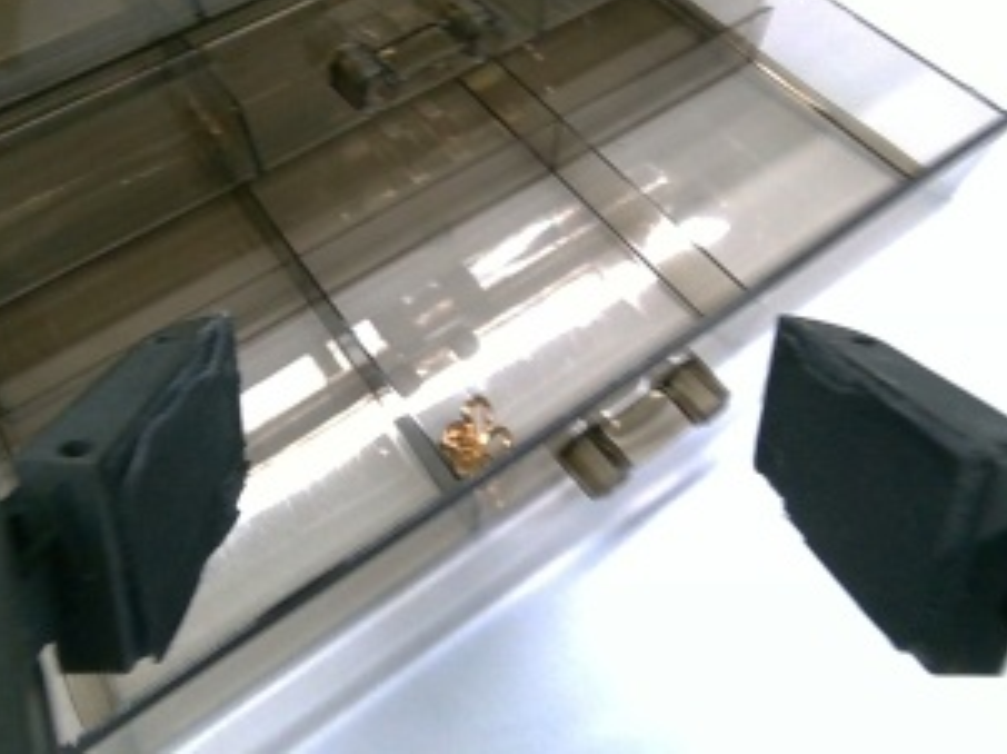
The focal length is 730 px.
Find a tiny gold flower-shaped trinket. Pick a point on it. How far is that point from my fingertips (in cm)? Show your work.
Where the fingertips would meet: at (514, 367), depth ≈ 11.2 cm
Tiny gold flower-shaped trinket: at (478, 438), depth ≈ 15.3 cm
Ahead = object depth - fingertip depth = 15.3 - 11.2 = 4.1 cm
Right of the fingertips ≈ -0.4 cm
Down from the fingertips ≈ 1.6 cm
Total distance = √(ahead² + right² + down²) = √(4.1² + (-0.4)² + 1.6²) = 4.4 cm
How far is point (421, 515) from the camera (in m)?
0.116
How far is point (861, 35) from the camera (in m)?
0.178
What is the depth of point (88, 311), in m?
0.175
